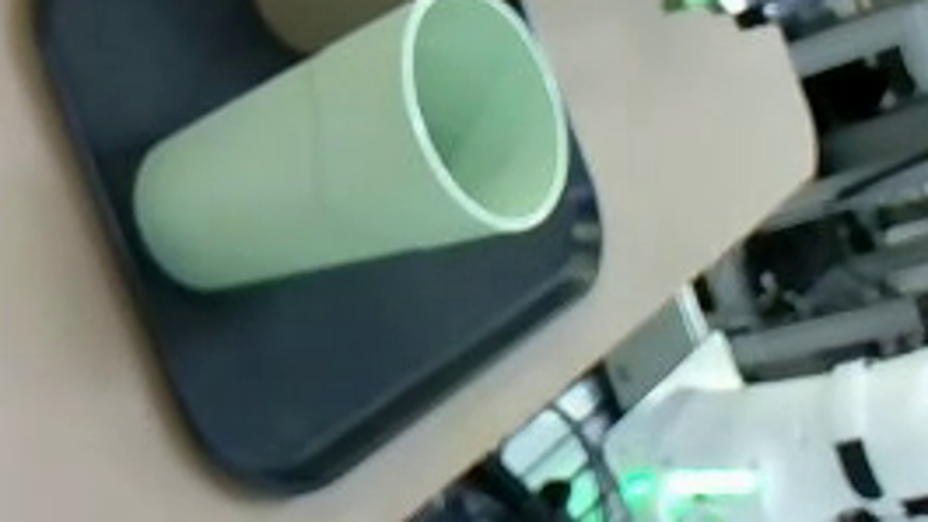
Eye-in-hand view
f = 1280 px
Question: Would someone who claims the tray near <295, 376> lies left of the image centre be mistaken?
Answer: no

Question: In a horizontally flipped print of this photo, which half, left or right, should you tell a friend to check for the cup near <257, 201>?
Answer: right

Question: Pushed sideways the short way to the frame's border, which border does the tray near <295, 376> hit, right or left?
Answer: left

